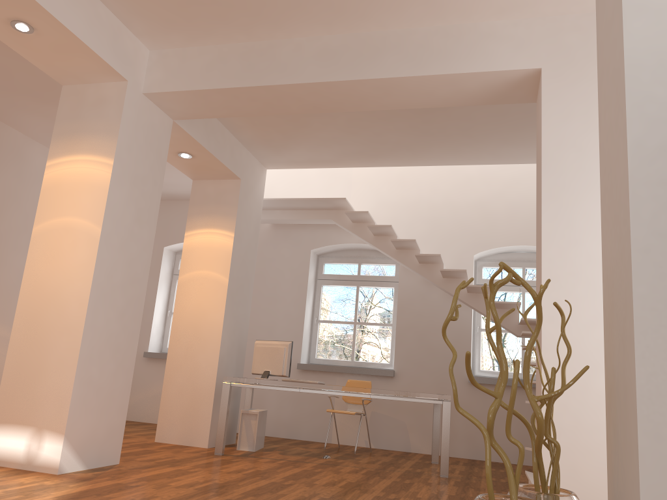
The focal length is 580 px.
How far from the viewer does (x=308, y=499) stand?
12.7ft

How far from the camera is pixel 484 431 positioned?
4.19ft

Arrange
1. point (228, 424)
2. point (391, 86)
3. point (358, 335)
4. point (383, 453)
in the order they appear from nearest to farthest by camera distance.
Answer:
1. point (391, 86)
2. point (228, 424)
3. point (383, 453)
4. point (358, 335)

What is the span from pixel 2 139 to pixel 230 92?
11.8ft

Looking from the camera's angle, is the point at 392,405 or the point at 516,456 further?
the point at 392,405

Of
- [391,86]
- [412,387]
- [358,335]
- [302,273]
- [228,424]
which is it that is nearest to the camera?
[391,86]

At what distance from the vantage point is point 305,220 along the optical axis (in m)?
7.81

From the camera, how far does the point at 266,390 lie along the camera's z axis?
316 inches

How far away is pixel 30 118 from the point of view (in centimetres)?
652

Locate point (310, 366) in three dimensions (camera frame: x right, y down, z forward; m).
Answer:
(-0.31, 1.59, 7.87)

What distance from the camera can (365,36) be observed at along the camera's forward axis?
14.4ft

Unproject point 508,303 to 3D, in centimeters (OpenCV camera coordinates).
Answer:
(193, 59, 639)

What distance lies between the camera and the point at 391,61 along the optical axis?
429 centimetres

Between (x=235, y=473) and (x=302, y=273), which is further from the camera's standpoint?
(x=302, y=273)

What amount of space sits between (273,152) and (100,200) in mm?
2792

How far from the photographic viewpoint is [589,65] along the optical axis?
389cm

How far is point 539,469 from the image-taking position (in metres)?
1.45

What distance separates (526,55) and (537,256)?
1.41m

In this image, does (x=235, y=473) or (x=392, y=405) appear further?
(x=392, y=405)

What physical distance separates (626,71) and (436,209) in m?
6.71

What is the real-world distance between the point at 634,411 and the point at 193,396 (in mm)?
5606

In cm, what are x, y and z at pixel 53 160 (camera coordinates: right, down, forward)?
(-225, -72, 464)

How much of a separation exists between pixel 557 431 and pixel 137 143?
3.79m
